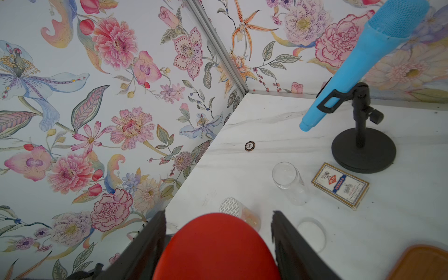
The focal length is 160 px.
### Jaw opening for the card box at column 339, row 185? Roughly is fine.
About 59 mm.

### Find the depth of the card box at column 339, row 185. Roughly is fine.
Around 347 mm.

